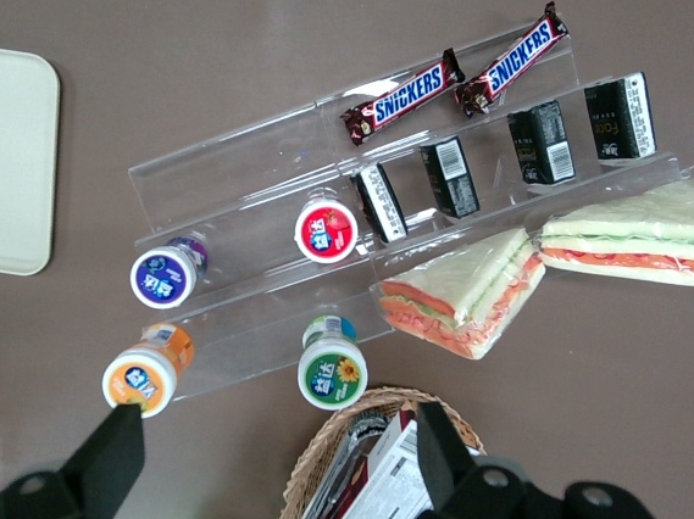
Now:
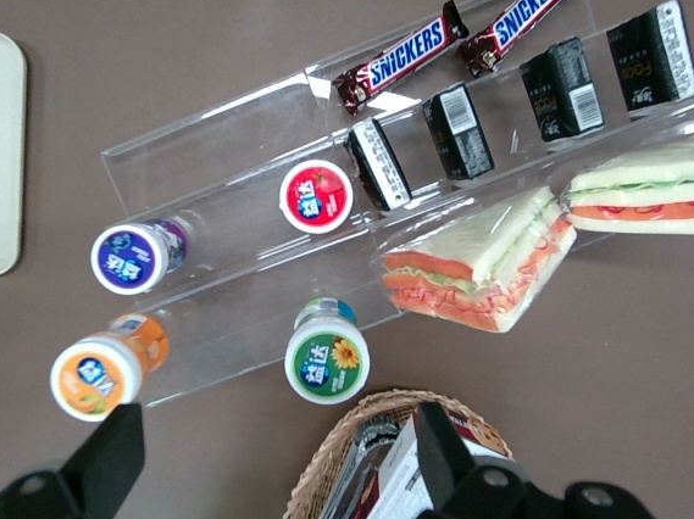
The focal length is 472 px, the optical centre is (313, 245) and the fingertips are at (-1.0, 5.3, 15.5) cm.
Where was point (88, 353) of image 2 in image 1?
[134, 363]
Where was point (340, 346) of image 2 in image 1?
[344, 364]
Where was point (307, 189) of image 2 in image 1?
[319, 226]
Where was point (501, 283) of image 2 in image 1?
[478, 321]
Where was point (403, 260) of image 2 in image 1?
[398, 290]
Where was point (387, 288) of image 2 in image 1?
[383, 309]
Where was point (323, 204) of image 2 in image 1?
[332, 239]
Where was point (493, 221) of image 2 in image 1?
[474, 263]
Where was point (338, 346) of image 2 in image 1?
[343, 364]
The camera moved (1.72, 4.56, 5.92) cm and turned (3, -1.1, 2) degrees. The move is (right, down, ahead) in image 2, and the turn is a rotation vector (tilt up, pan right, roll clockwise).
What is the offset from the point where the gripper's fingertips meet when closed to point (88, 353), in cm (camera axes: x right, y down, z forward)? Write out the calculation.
In image 1: (134, 363)
Lens distortion: small
Without the rotation = (134, 363) rotated by (-3, 1.1, -2) degrees = (146, 395)
Parallax in x = 146 − 88 = 58 px
Pixels from centre = 146 − 313 = -167 px
Depth = (focal length × move right − pixels from centre × move ahead) / parallax = (472 × 1.72 − (-167) × 5.92) / 58 = (811.84 − (-988.64)) / 58 = 1800.48 / 58 = 31.0 cm
Right of the camera ≈ -15.0 cm
Down from the camera ≈ 7.2 cm
Offset = (right, down, depth) − fingertips = (-15.0, 7.2, 31.0) − (-1.0, 5.3, 15.5) = (-14.0, 1.9, 15.5) cm
Between the fingers? no
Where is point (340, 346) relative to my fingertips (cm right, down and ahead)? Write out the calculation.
In image 1: (344, 364)
Lens distortion: small
Without the rotation = (344, 364) rotated by (-3, 1.1, -2) degrees = (358, 390)
Parallax in y = 390 − 346 = 44 px
Pixels from centre = 390 − 245 = 145 px
Depth = (focal length × move down − pixels from centre × move ahead) / parallax = (472 × 4.56 − 145 × 5.92) / 44 = (2152.32 − 858.4) / 44 = 1293.92 / 44 = 29.4 cm
Right of the camera = (x − centre x) × depth / focal length = (340 − 313) × 29.4 / 472 = 1.7 cm
Down from the camera = (y − centre y) × depth / focal length = (346 − 245) × 29.4 / 472 = 6.3 cm
Offset = (right, down, depth) − fingertips = (1.7, 6.3, 29.4) − (-1.0, 5.3, 15.5) = (2.7, 1.0, 13.9) cm
Between the fingers? no
